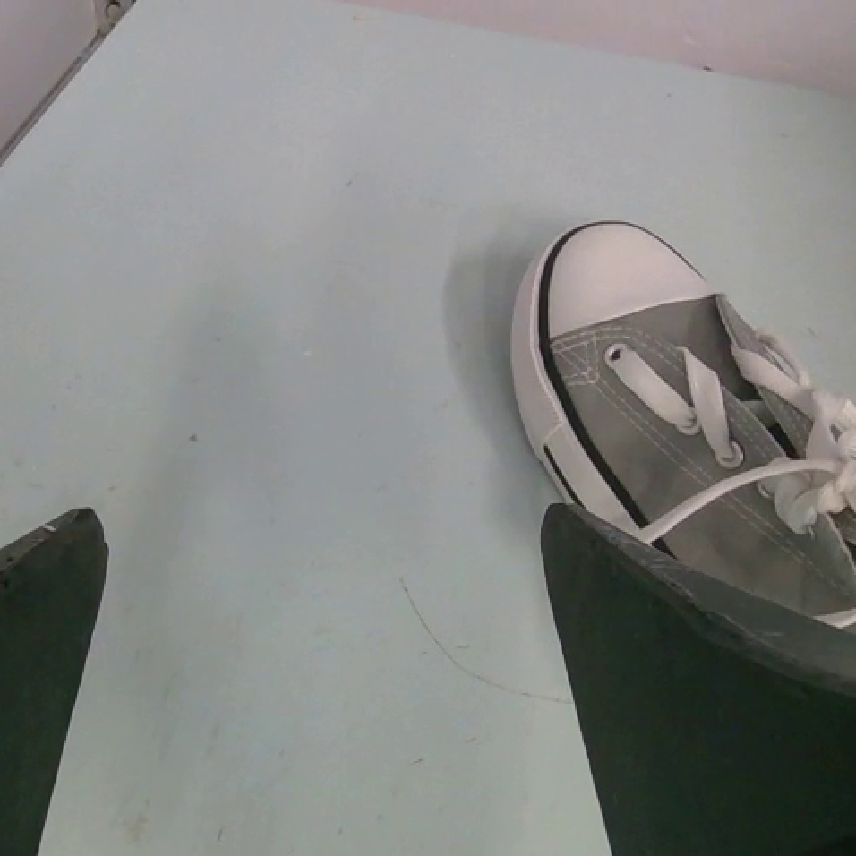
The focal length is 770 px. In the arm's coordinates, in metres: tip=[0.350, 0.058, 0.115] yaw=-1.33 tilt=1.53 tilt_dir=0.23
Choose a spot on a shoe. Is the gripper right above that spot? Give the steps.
Shoe: pixel (693, 439)
Where the gripper would land: (304, 699)
Gap right in the image ≈ 0.123 m
Gap up in the image ≈ 0.070 m
Image right, in the arm's axes = (cos(yaw), sin(yaw)) = (cos(-1.33), sin(-1.33)) = (0.238, -0.971)
Image up, in the arm's axes = (-sin(yaw), cos(yaw)) = (0.971, 0.238)
Move = gap right · image right + gap up · image up = 0.123 · (0.238, -0.971) + 0.070 · (0.971, 0.238) = (0.097, -0.103) m
New position = tip + move = (0.350, 0.058) + (0.097, -0.103) = (0.447, -0.045) m
Distance to move = √(0.097² + (-0.103)²) = 0.141 m
Lined up (within 0.02 m)? 0.141 ≥ 0.02, so no
